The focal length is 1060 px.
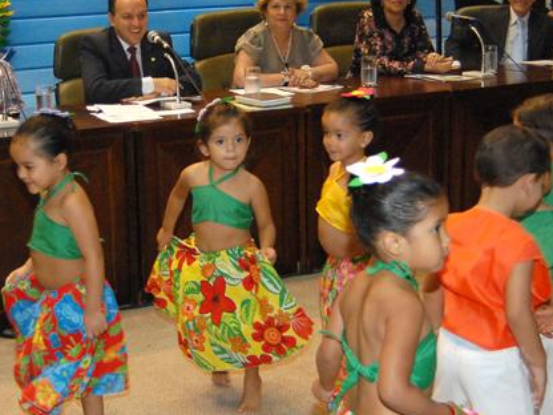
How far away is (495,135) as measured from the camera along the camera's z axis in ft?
8.14

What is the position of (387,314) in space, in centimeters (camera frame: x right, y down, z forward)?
(20, 19, 197)

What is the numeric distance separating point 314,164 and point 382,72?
3.46 feet

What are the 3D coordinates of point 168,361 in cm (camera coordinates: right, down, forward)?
(-40, 56, 390)

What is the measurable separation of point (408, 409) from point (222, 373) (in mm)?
1770

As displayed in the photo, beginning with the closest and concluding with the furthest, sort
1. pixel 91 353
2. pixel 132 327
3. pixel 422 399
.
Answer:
pixel 422 399 < pixel 91 353 < pixel 132 327

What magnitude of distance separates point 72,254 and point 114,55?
6.66 ft

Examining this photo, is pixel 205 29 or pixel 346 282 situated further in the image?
pixel 205 29

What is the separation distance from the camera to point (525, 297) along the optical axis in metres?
2.39

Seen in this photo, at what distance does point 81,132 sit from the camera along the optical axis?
418 centimetres

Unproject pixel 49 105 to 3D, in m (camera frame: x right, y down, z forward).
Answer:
(-0.93, -0.42, 4.30)

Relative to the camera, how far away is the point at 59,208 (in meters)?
2.96

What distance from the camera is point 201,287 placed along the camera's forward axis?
130 inches

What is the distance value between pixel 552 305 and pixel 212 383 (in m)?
1.32

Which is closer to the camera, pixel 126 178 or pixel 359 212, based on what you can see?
pixel 359 212

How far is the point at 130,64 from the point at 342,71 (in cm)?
174

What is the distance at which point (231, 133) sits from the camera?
3187 millimetres

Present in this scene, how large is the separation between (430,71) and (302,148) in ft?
3.67

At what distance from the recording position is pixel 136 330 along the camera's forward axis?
4230 mm

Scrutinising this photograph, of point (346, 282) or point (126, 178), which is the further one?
point (126, 178)

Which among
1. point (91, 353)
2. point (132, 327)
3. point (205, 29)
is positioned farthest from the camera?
point (205, 29)

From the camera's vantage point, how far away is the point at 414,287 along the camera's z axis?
2.01 m

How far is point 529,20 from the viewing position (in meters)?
5.99
